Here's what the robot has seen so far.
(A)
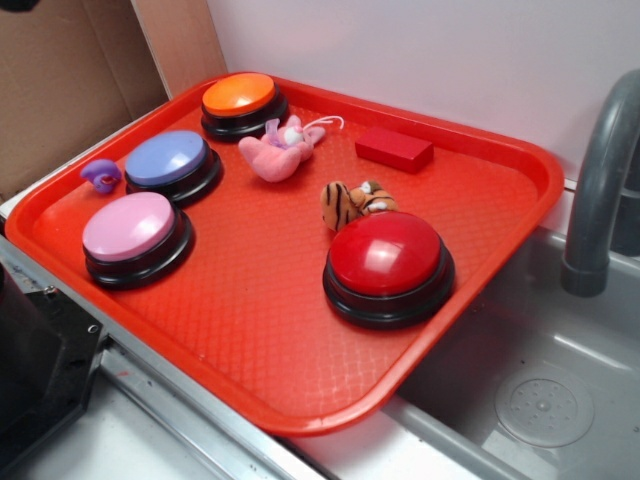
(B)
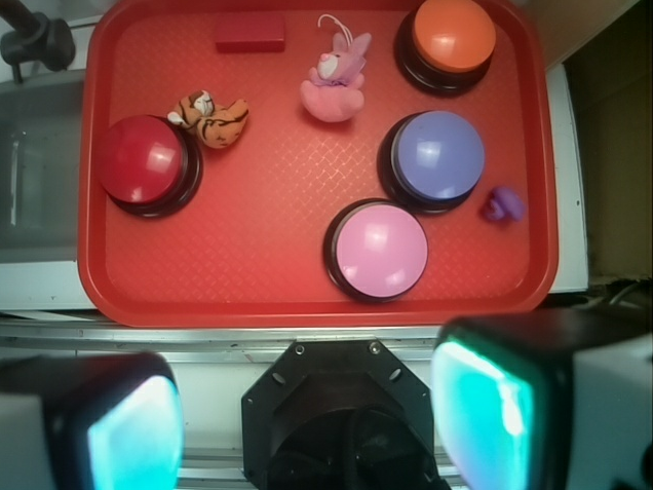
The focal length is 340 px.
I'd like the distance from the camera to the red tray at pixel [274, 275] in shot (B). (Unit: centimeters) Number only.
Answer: 29.1
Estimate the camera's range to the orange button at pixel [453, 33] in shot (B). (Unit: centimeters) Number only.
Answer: 27.5
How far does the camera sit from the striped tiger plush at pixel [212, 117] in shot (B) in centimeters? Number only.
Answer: 27.4
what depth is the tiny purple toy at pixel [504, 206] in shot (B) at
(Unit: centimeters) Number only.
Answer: 28.4
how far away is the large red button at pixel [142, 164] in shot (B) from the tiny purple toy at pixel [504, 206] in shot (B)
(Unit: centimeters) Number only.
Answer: 29.8
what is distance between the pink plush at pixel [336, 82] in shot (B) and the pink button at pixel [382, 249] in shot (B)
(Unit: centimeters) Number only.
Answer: 14.3
